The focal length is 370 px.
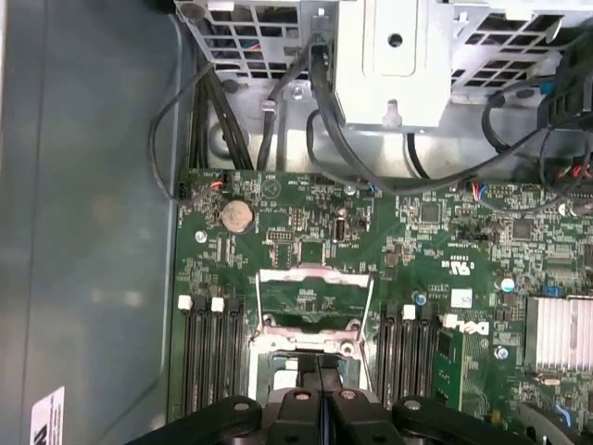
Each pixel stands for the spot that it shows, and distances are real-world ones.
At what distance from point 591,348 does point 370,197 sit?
161mm

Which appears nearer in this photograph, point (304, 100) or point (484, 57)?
point (484, 57)

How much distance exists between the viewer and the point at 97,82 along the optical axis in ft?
0.48

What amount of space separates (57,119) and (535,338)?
0.875 feet

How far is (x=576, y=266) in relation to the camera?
22.9 centimetres

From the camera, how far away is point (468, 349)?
0.23 m

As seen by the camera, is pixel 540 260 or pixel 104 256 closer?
pixel 104 256

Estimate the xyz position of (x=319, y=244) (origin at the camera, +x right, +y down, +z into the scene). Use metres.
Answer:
(0.016, 0.011, 0.236)

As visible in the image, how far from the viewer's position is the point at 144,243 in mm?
200

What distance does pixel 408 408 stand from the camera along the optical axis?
105 mm

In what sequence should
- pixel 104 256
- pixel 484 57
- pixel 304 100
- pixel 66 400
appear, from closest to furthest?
pixel 66 400 < pixel 104 256 < pixel 484 57 < pixel 304 100

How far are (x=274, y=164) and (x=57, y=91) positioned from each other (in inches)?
5.76

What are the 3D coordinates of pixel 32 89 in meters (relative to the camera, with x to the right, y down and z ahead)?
(-0.078, -0.041, 0.109)

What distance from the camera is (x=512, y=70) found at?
21.2 centimetres

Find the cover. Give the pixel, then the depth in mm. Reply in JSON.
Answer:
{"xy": [314, 274], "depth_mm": 225}

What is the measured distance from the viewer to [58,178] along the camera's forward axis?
12.4 centimetres

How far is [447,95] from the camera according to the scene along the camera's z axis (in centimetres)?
15.3
